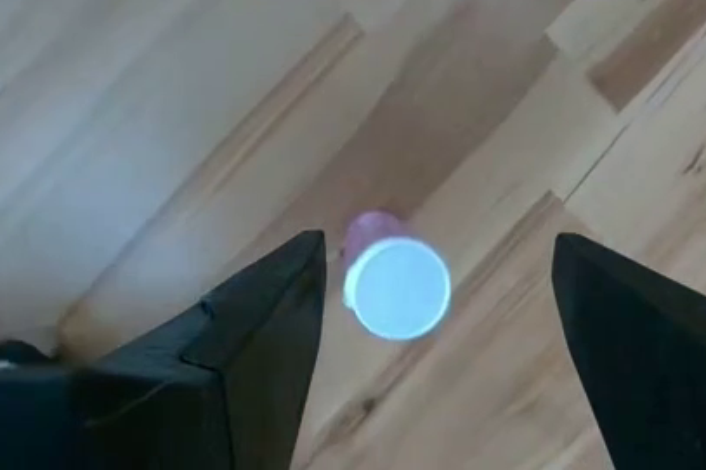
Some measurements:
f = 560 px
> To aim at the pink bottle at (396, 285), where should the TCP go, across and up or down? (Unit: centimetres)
1.1 cm left and 3.4 cm down.
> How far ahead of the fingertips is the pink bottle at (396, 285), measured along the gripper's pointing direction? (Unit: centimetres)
4.5 cm ahead.
